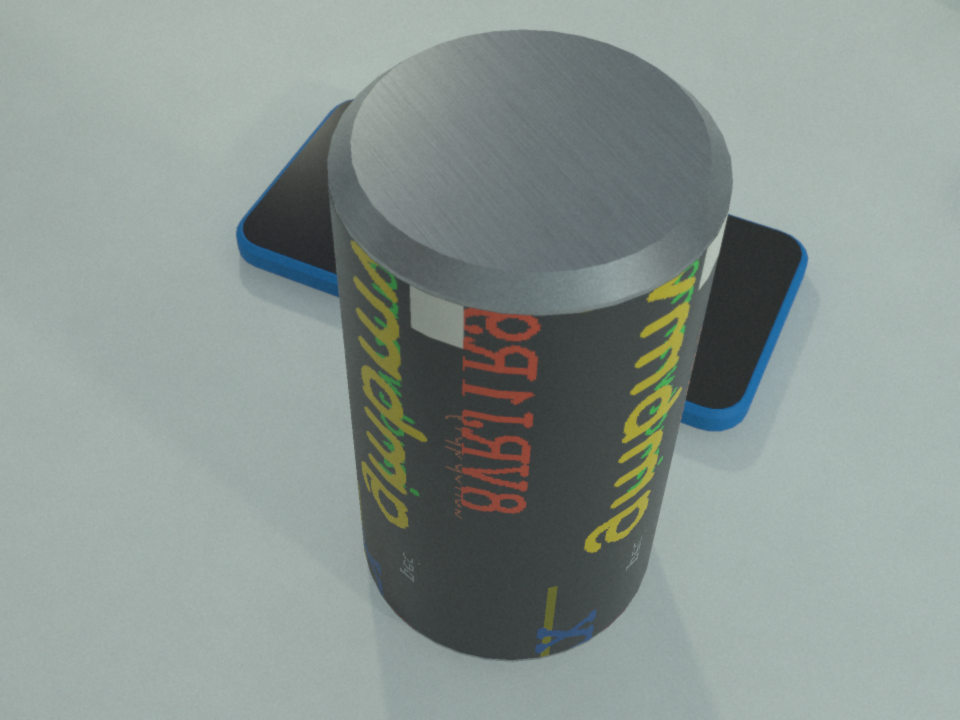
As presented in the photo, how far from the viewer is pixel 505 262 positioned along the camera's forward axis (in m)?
0.19

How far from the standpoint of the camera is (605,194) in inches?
8.00

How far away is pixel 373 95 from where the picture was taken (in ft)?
0.71

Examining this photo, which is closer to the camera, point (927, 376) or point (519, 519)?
point (519, 519)

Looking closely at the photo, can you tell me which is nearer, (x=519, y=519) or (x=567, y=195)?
(x=567, y=195)

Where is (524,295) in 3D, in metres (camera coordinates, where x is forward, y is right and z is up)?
(0.193, 0.007, 0.009)

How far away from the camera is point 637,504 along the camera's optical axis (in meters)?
0.25

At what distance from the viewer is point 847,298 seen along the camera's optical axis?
355 mm

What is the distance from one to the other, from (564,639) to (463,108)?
4.73 inches

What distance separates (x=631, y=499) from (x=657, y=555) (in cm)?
6.1

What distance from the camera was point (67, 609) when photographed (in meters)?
0.29

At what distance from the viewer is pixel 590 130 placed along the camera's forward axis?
21.2 centimetres

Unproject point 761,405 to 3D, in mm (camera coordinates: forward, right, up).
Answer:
(331, 71, -12)

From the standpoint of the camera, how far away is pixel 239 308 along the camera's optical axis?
34.9 centimetres

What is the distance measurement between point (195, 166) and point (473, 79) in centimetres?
18.3

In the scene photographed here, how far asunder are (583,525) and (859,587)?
0.296 ft

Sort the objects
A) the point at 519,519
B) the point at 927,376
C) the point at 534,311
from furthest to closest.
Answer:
the point at 927,376 > the point at 519,519 > the point at 534,311

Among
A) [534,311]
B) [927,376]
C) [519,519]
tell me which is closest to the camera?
[534,311]

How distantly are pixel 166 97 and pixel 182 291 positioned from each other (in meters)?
0.08

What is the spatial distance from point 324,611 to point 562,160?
0.13 meters

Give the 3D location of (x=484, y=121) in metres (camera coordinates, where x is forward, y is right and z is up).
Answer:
(0.213, 0.001, 0.039)

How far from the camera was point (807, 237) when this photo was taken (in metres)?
0.37

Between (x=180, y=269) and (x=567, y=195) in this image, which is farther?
(x=180, y=269)
